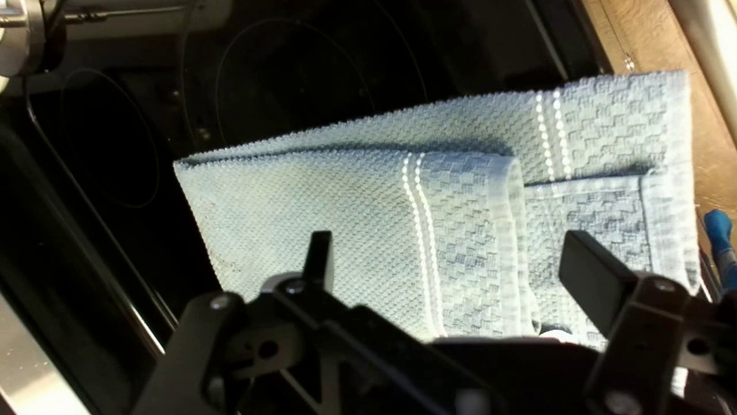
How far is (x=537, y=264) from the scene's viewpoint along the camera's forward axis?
0.891 ft

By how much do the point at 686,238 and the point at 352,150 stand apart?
204 millimetres

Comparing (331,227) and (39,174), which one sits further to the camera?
(39,174)

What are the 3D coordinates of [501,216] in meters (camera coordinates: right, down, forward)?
(0.080, 0.005, 0.261)

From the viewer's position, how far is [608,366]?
0.258 feet

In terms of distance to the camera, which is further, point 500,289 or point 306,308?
point 500,289

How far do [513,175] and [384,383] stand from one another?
20.3cm

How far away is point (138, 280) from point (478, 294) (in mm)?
439

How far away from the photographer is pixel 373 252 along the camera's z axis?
32.4 cm

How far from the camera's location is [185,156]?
0.411 meters

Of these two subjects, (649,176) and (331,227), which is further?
(331,227)

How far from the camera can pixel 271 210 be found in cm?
35.4

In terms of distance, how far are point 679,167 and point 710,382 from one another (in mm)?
137

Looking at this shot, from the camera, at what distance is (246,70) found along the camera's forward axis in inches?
13.34

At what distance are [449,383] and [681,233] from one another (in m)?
0.211

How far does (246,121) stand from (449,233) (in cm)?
19.6

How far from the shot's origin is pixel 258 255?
0.379m

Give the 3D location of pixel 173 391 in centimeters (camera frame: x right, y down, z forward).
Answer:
(-3.8, 3.5, 8.1)

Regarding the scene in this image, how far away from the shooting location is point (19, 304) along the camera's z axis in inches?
16.54

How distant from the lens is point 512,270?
277 millimetres

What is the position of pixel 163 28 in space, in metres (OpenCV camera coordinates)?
(-0.179, -0.155, 0.364)

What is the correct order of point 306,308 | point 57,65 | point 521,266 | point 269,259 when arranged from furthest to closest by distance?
point 57,65 → point 269,259 → point 521,266 → point 306,308

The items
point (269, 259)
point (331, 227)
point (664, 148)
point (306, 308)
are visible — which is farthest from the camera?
point (269, 259)
